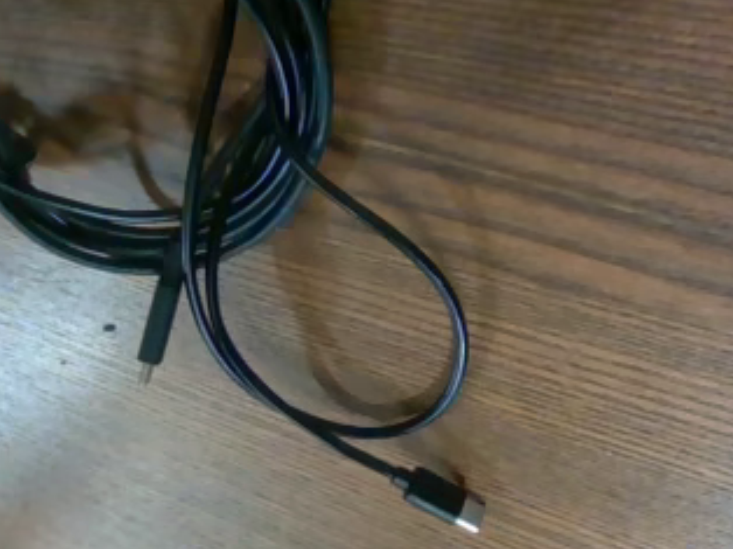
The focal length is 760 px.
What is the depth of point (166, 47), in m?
0.214
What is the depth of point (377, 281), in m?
0.206
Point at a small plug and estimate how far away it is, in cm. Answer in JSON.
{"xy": [435, 494], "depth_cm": 21.3}
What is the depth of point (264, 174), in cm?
20.1
